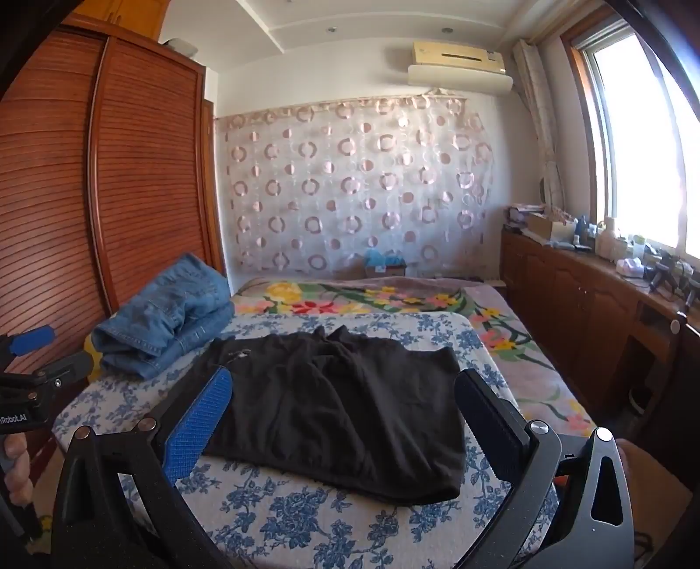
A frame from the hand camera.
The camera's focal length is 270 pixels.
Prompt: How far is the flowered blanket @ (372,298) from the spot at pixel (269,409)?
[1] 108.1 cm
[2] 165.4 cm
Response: 1

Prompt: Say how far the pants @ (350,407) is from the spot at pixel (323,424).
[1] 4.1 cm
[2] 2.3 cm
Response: 1

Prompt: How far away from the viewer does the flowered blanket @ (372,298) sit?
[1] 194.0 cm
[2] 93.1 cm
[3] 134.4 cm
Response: 3

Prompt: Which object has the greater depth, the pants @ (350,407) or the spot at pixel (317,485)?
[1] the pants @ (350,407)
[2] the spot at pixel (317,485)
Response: 1

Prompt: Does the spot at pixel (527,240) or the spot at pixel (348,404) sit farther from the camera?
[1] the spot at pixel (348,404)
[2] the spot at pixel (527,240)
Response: 2

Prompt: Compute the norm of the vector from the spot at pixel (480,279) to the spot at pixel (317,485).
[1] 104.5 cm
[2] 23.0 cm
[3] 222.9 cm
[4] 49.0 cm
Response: 3

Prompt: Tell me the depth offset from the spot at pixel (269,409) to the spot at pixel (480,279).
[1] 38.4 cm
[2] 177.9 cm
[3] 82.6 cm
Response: 2

